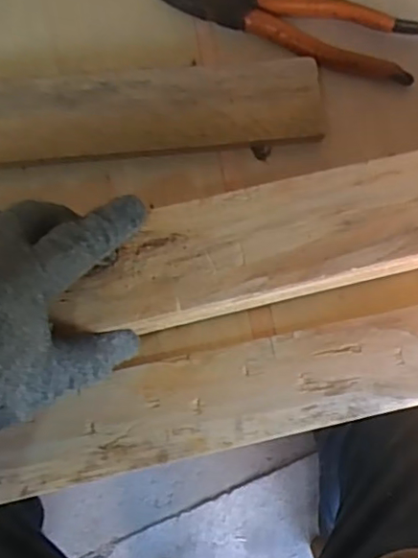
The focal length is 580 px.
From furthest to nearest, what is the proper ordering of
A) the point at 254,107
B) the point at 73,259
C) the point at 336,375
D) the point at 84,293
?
the point at 254,107, the point at 336,375, the point at 84,293, the point at 73,259

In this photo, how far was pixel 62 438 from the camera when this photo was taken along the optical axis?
0.346m

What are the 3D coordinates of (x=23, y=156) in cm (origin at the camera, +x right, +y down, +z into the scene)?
(-12.6, -8.3, 39.5)

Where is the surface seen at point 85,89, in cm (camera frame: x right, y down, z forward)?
(-8.4, -12.8, 39.3)

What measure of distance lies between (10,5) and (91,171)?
0.144 metres

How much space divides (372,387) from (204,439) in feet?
0.357

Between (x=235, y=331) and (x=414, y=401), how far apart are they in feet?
0.397

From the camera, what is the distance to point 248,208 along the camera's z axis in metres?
0.331

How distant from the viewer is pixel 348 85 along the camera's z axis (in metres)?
0.409

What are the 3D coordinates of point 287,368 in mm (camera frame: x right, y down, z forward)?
(49, 56, 358)

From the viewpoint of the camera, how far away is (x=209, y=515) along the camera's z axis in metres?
0.924

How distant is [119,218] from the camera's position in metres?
0.311

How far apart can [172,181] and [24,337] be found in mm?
169

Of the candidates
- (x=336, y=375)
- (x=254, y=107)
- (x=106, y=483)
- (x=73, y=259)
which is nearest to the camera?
(x=73, y=259)

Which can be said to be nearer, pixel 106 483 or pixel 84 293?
pixel 84 293

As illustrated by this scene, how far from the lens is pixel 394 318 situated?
0.368 meters

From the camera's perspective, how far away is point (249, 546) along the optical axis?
3.022 ft

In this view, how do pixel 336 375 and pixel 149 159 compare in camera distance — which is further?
pixel 149 159

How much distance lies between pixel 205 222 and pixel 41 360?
0.117m

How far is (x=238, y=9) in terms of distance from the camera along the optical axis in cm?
41.2

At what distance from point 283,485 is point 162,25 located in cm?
74.6

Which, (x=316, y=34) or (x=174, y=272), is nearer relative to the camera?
(x=174, y=272)

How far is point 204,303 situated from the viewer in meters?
0.323
